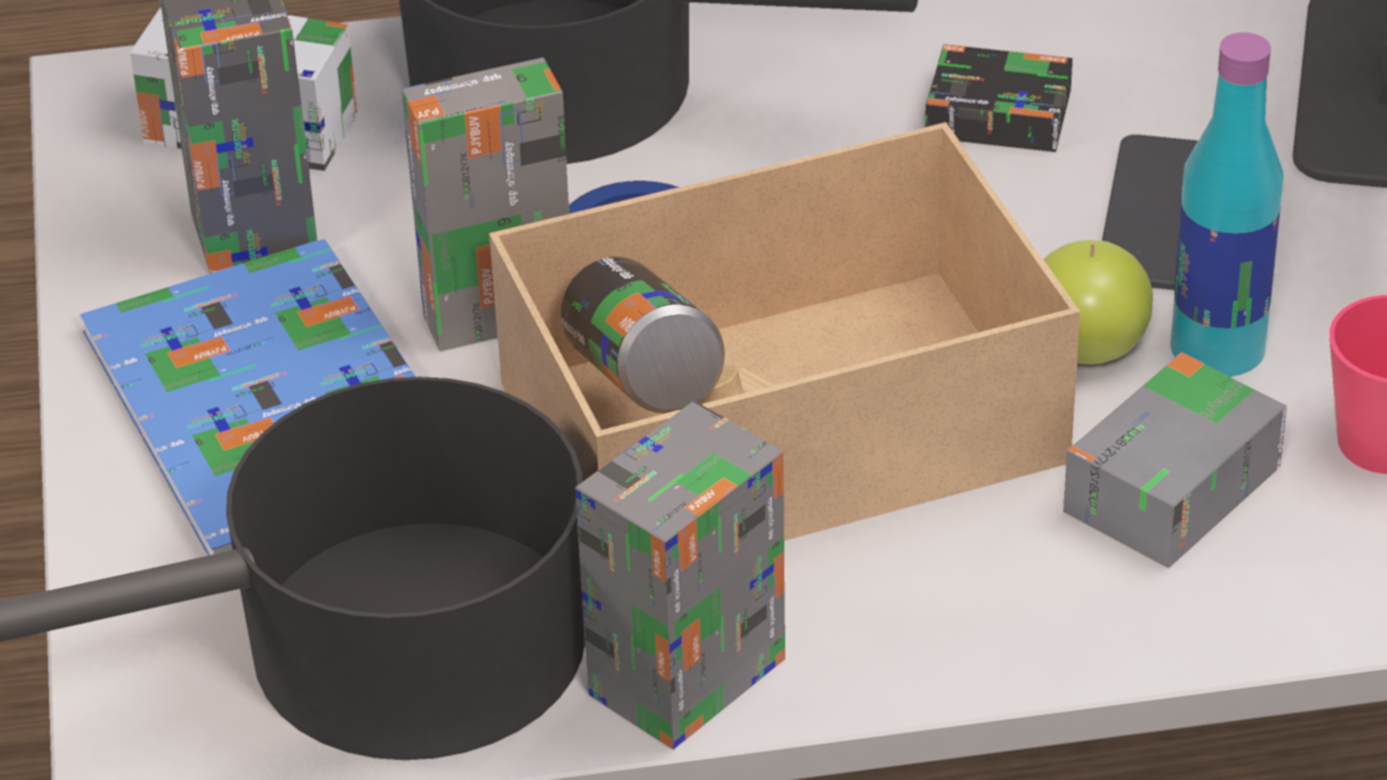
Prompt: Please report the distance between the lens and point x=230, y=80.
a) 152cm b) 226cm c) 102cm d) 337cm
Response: b)

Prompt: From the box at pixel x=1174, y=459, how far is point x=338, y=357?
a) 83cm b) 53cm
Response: b)

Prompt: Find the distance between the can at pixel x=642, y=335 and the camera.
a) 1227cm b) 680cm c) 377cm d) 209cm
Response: d)

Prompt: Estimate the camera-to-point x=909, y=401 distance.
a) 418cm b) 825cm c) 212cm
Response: c)

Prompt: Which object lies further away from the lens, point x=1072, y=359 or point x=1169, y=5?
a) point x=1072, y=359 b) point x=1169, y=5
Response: b)

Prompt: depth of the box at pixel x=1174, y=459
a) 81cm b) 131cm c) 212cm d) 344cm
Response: c)

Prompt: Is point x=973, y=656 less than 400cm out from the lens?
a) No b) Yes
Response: b)

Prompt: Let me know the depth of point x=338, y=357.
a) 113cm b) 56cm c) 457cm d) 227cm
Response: d)

